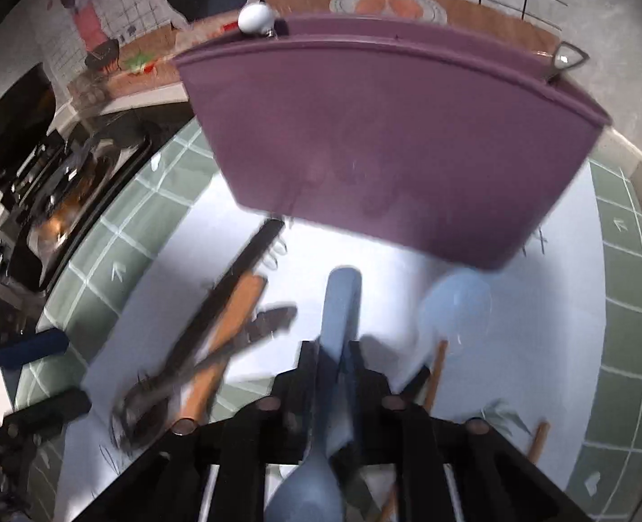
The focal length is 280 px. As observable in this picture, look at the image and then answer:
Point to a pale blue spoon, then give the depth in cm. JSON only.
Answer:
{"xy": [458, 310], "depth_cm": 13.0}

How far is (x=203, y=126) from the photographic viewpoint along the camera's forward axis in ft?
0.410

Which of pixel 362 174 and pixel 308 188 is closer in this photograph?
pixel 362 174

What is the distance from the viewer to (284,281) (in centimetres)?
15.0

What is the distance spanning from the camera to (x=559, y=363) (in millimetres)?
104

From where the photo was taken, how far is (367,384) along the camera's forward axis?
0.291 feet

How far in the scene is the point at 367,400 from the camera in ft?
0.263

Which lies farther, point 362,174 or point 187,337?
point 187,337

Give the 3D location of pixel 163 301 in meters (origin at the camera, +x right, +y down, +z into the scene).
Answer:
(-0.100, 0.024, 0.153)

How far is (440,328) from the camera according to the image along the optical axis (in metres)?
0.127

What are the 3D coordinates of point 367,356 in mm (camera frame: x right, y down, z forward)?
(22, 45, 126)

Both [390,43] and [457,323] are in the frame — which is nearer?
[390,43]

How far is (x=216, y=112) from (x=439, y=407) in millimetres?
176

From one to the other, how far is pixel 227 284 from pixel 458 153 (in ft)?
0.436

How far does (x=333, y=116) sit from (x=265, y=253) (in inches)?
3.54

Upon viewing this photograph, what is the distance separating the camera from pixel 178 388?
0.126 metres

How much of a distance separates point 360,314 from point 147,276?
0.143m

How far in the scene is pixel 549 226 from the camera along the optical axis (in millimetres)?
146
